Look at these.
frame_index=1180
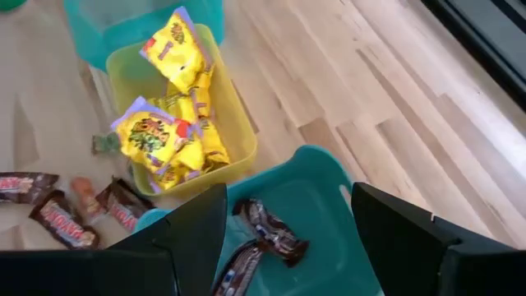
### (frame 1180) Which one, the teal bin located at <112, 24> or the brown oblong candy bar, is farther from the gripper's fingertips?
the teal bin

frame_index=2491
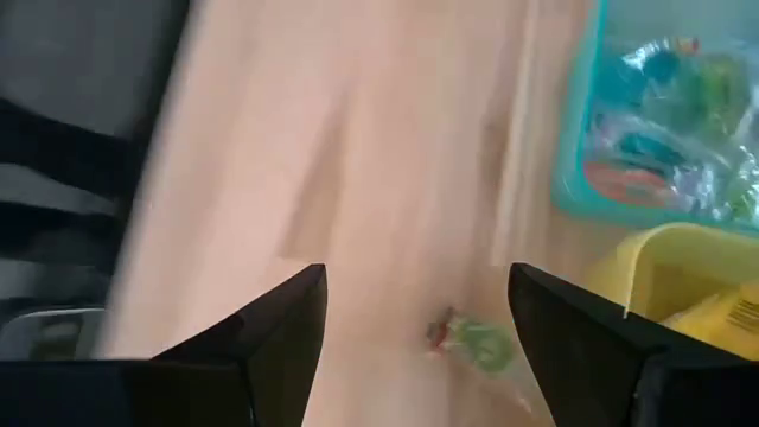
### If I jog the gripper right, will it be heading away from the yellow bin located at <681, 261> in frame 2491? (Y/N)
N

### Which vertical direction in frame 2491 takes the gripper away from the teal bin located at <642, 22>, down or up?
down

